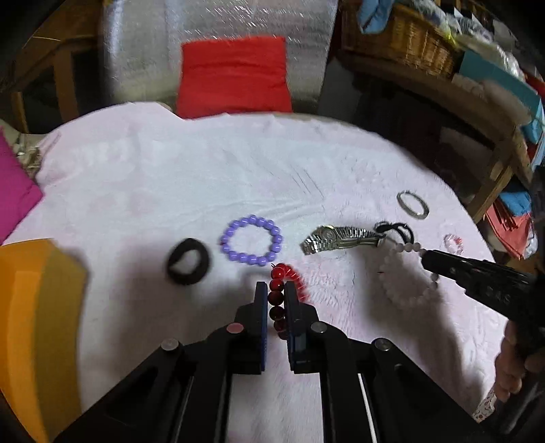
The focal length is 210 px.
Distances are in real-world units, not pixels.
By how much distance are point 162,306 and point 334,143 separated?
42.5cm

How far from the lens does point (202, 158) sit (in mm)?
318

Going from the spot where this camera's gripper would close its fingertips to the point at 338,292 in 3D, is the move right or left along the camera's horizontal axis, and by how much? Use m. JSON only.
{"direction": "right", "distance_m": 0.062}

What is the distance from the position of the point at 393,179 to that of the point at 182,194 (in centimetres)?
36.3

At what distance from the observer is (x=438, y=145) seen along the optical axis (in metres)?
0.565

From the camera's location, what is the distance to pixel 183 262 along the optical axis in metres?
0.190

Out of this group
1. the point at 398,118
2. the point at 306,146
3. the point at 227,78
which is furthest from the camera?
the point at 398,118

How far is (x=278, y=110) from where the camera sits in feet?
2.121

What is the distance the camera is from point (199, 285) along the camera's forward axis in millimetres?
177

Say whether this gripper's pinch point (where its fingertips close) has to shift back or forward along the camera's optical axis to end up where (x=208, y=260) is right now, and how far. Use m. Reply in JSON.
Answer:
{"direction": "forward", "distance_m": 0.063}

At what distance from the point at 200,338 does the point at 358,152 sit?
0.433 meters

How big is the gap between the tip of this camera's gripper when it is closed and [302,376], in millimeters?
79

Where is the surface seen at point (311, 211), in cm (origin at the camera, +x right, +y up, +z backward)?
(4.8, 2.7, -25.0)

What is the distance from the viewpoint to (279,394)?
0.407 feet

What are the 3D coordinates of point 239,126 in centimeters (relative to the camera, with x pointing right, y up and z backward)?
(-7.3, 24.6, -42.9)

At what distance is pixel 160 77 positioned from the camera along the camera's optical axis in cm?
62.1

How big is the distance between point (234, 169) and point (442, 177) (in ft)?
2.574

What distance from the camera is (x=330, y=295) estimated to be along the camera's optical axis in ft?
0.597

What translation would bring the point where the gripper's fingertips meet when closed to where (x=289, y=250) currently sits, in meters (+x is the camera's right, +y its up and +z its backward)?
(0.018, 0.018, -0.079)

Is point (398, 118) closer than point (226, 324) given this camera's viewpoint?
No

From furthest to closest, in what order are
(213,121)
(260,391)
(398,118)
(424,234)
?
1. (398,118)
2. (213,121)
3. (424,234)
4. (260,391)

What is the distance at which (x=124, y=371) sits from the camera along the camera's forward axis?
115 mm

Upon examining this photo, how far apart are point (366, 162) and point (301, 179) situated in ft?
0.573

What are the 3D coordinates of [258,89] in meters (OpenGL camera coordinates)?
(-0.048, 0.502, -0.603)

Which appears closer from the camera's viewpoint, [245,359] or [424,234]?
[245,359]

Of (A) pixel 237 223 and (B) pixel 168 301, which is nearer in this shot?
(B) pixel 168 301

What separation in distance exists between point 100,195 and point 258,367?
34.7 cm
